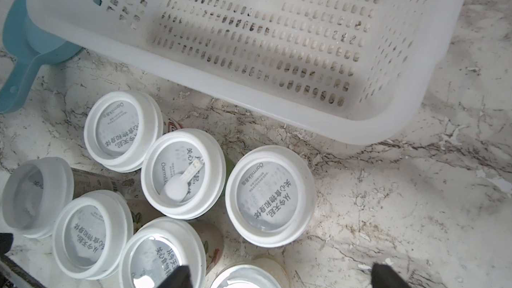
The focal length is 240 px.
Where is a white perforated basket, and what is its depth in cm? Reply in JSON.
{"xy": [304, 25], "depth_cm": 27.5}
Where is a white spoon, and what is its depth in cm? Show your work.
Location: (174, 190)
Opposite edges: (169, 198), (199, 159)
Span in pixels = sqrt((199 - 169)**2 + (198 - 159)**2) = 49 px
Physical span ~ 3.9 cm
Depth = focal length * physical span / span in pixels = 240 * 3.9 / 49 = 19.1 cm
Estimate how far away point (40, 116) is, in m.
0.337
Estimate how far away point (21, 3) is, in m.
0.348
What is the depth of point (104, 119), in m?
0.218
